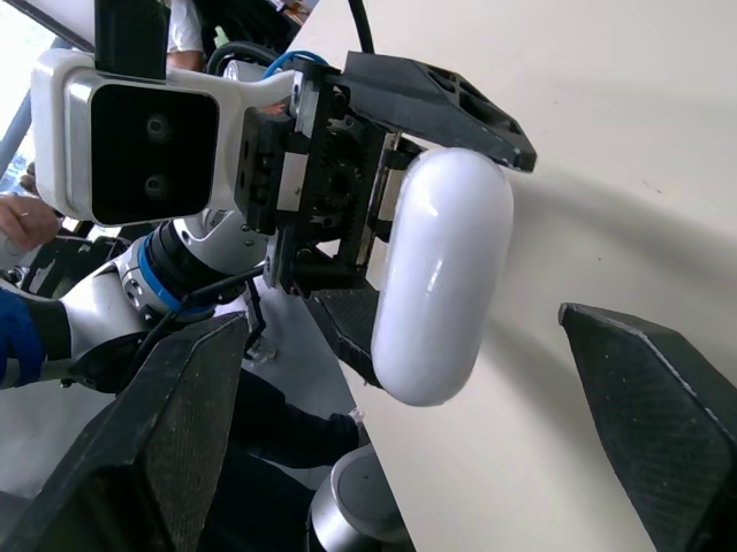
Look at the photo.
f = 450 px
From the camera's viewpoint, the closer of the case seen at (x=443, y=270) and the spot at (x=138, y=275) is the case seen at (x=443, y=270).
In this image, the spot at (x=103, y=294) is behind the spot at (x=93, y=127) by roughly 162 millimetres.
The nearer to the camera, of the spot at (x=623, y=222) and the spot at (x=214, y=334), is the spot at (x=214, y=334).
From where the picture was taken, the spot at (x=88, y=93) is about 117 millimetres away.
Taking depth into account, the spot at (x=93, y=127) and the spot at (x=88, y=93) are 8 millimetres apart.
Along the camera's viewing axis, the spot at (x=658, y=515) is 68 millimetres out.
